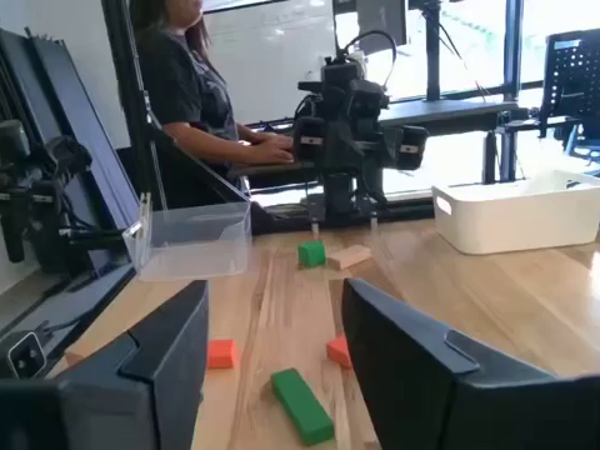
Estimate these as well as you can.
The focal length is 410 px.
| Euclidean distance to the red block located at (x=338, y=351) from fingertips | 314 millimetres |
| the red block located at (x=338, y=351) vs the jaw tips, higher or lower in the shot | lower |
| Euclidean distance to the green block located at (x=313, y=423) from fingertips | 247 millimetres |
